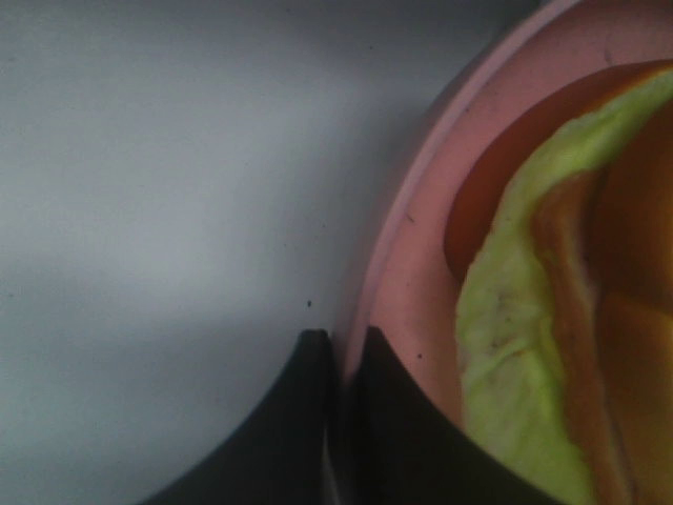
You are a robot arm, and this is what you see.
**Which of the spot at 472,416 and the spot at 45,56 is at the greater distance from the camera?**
the spot at 45,56

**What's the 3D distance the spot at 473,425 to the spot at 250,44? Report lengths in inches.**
6.1 in

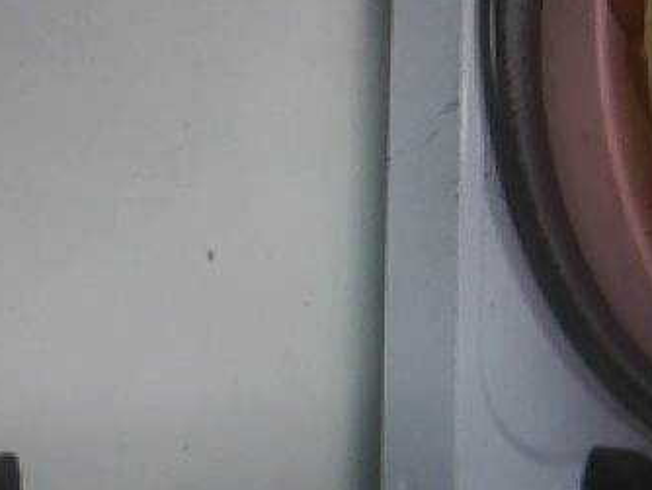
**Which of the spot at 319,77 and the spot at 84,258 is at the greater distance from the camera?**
the spot at 319,77

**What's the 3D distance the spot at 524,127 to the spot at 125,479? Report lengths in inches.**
5.2 in

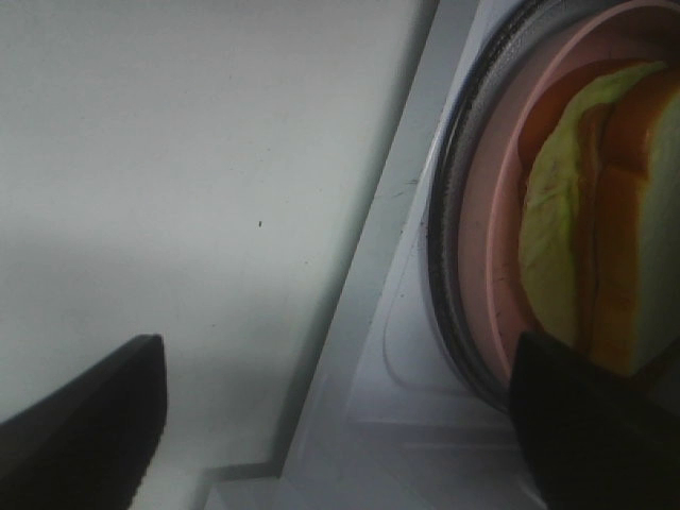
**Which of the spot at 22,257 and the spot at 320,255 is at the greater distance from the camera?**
the spot at 320,255

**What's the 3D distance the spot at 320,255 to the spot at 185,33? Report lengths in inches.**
4.7 in

